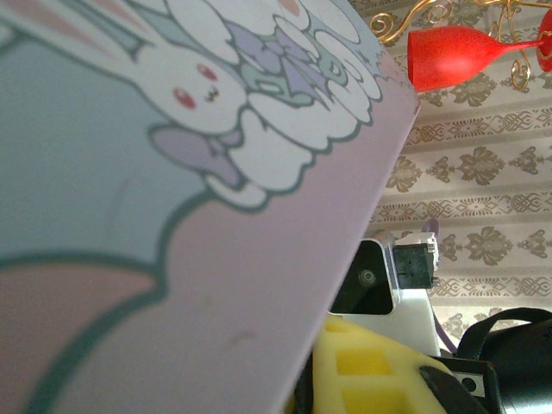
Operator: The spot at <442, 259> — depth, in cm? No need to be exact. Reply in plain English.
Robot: The estimated depth of the spot at <442, 259> from the camera is 60 cm.
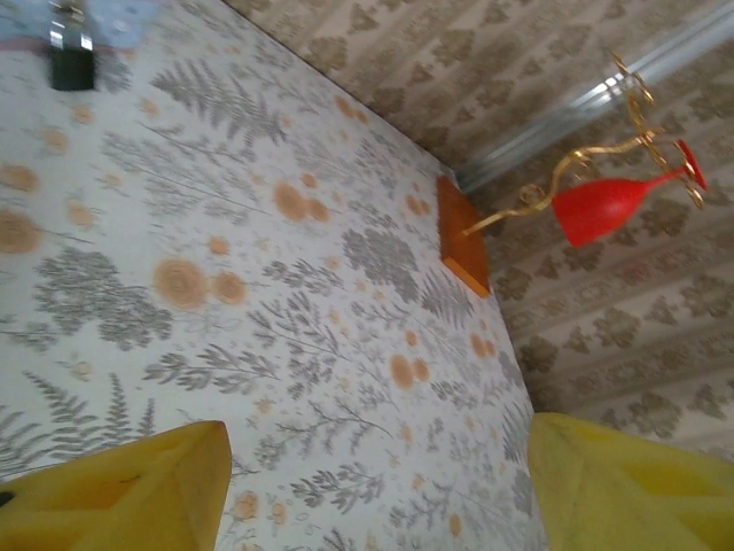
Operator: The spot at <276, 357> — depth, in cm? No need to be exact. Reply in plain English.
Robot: The estimated depth of the spot at <276, 357> from the camera is 37 cm.
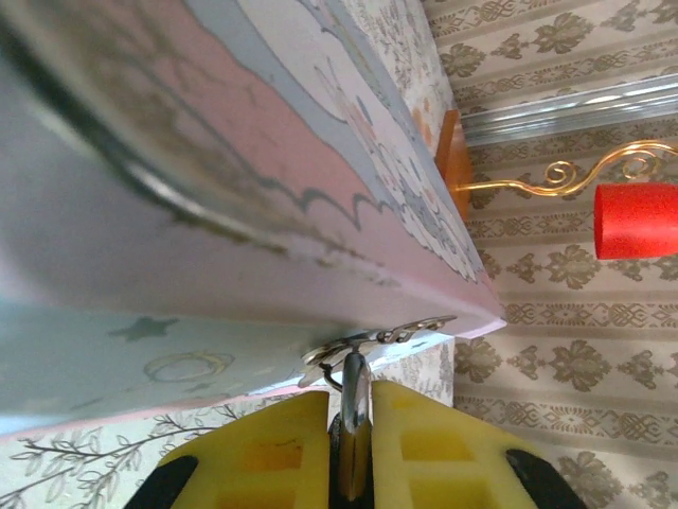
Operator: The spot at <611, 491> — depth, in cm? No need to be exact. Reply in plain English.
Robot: The estimated depth of the spot at <611, 491> from the camera is 49 cm.
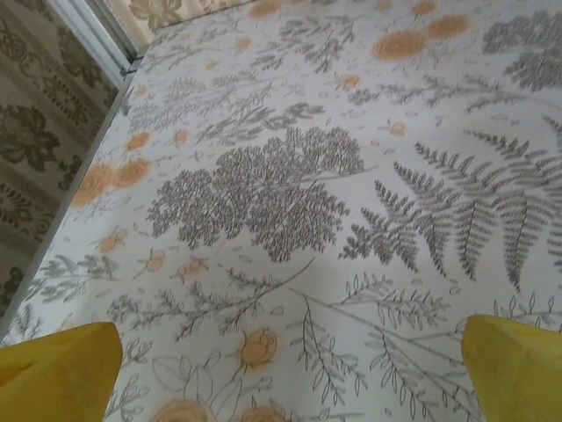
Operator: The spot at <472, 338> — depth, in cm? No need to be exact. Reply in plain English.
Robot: The estimated depth of the spot at <472, 338> from the camera is 9 cm.
